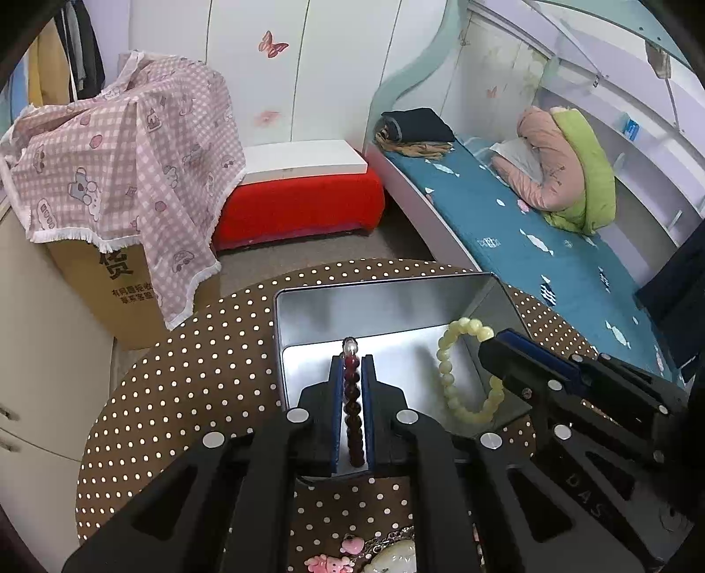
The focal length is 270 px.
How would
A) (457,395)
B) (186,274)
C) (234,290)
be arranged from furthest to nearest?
1. (234,290)
2. (186,274)
3. (457,395)

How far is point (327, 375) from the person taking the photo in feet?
0.580

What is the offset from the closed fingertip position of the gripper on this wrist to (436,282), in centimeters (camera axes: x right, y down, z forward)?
(5.0, -4.3, 2.9)

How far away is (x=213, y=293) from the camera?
0.904 metres

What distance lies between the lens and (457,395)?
173 mm

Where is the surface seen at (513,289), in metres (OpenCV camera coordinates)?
(0.175, -0.007, 0.263)

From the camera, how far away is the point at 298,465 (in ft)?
0.216

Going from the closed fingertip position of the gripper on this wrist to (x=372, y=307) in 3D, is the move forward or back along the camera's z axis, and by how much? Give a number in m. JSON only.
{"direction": "forward", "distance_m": 0.035}

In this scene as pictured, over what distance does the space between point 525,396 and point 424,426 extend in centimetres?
6.0

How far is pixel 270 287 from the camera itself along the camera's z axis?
8.65 inches

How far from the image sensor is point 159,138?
37.7cm

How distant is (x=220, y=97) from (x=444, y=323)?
1.043m

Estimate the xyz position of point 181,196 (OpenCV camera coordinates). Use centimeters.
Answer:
(-39.8, -22.9, 50.8)

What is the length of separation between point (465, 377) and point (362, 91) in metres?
1.345

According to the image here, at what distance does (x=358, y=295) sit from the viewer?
0.153 m

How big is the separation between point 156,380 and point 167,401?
20mm

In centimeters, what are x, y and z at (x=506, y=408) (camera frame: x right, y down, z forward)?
(9.7, 7.2, 14.4)

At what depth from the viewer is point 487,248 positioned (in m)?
0.776

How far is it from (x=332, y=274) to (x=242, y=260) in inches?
41.11

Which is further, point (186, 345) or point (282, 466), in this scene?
point (186, 345)

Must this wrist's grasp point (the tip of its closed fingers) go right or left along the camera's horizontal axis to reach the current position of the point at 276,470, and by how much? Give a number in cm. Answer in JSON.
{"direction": "left", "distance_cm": 1.9}

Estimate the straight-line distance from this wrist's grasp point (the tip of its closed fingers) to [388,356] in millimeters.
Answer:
67

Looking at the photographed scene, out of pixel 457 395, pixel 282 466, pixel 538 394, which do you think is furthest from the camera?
pixel 457 395

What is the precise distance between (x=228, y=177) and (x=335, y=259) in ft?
1.961

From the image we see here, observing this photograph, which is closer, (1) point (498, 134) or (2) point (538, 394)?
(2) point (538, 394)

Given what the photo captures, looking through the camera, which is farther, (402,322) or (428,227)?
(428,227)

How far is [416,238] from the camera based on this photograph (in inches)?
55.86
